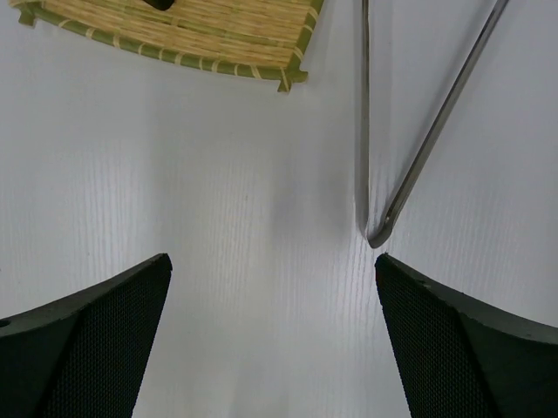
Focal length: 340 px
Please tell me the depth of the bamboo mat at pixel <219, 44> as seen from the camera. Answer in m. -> about 0.252 m
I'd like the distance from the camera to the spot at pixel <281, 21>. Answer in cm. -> about 24.5 cm
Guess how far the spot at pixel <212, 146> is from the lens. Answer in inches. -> about 10.6 in
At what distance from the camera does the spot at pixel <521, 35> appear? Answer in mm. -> about 239 mm
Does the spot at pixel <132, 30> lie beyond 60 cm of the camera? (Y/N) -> N
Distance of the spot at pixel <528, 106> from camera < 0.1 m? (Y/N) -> N
